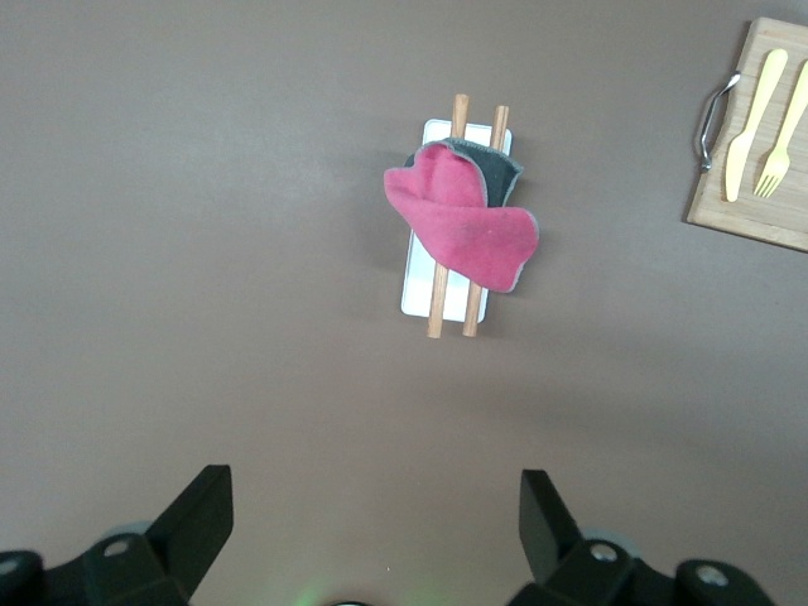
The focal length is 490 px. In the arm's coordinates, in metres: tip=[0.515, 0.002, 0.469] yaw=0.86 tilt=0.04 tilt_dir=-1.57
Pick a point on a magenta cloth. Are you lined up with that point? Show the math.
Magenta cloth: pixel (484, 243)
Where the gripper would land: (411, 315)
Error right in the picture ≈ 0.078 m
Error up in the picture ≈ 0.088 m
Picture right, in the arm's axes = (cos(yaw), sin(yaw)) = (cos(0.86), sin(0.86)) = (0.652, 0.758)
Picture up, in the arm's axes = (-sin(yaw), cos(yaw)) = (-0.758, 0.652)
Move = error right × picture right + error up × picture up = 0.078 × (0.652, 0.758) + 0.088 × (-0.758, 0.652) = (-0.016, 0.116) m
New position = tip + move = (0.515, 0.002) + (-0.016, 0.116) = (0.499, 0.118) m
Distance to move = √((-0.016)² + 0.116²) = 0.117 m
Lined up (within 0.02 m)? 0.117 ≥ 0.02, so no
